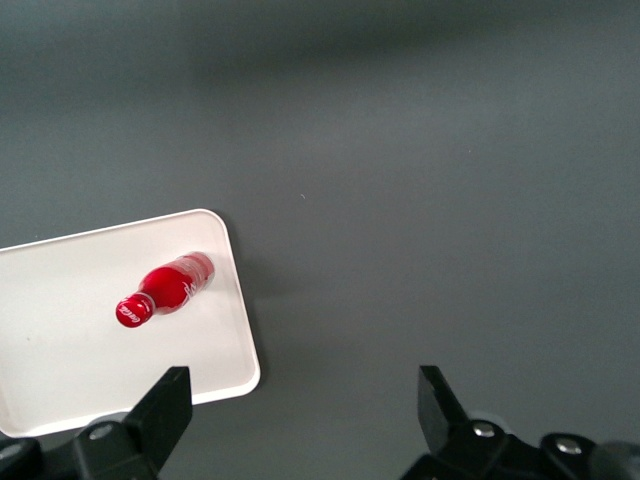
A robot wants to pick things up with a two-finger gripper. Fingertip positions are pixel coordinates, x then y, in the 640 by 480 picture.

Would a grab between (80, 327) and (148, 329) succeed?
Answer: No

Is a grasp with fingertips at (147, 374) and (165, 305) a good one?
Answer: No

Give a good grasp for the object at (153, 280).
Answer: [[129, 281], [162, 323]]

